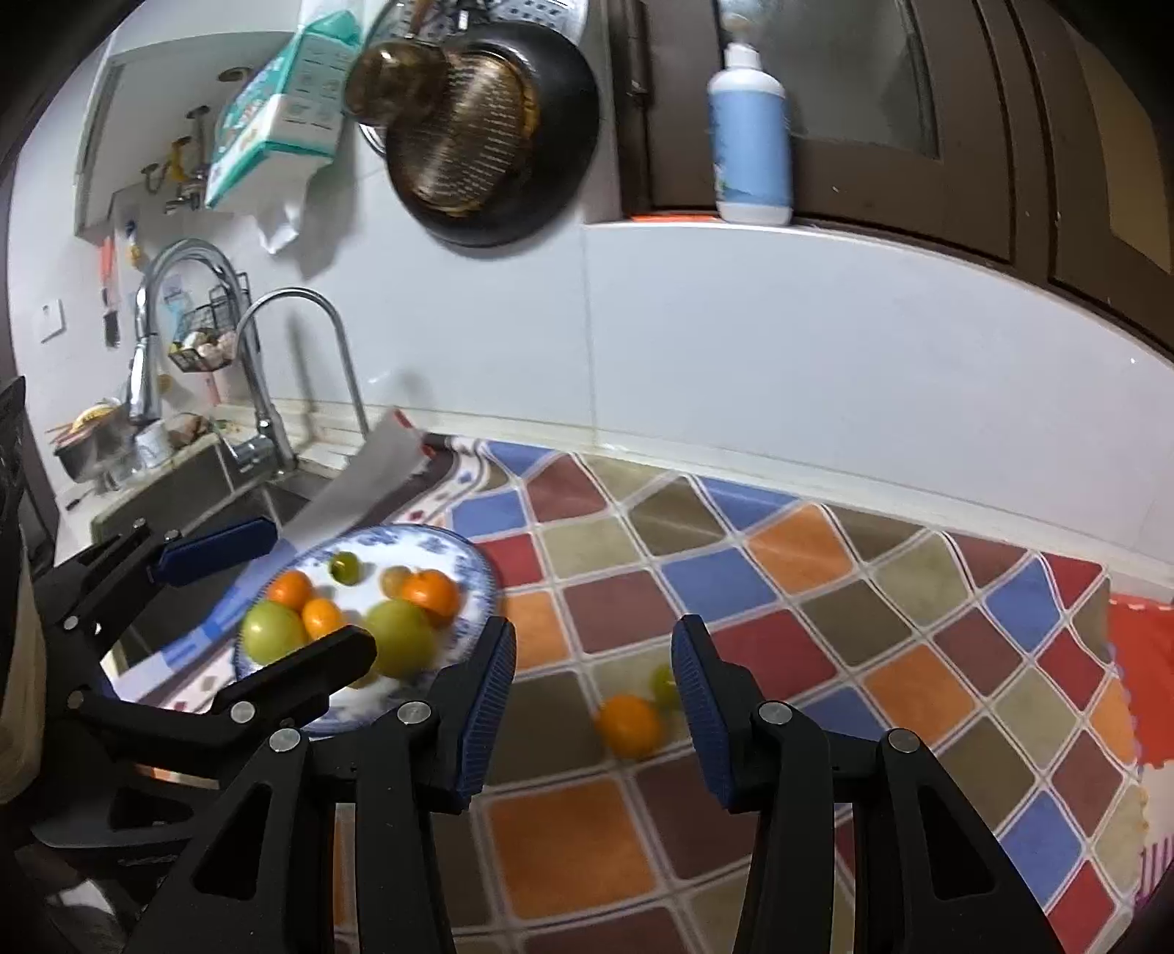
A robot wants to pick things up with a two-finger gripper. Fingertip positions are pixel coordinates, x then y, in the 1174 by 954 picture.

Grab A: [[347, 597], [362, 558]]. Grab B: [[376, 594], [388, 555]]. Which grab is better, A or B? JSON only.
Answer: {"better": "A", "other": "misses"}

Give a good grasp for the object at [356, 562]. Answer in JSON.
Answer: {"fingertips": [[332, 598], [365, 557]]}

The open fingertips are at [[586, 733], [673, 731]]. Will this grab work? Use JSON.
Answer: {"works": true}

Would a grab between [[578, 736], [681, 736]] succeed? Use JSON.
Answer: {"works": true}

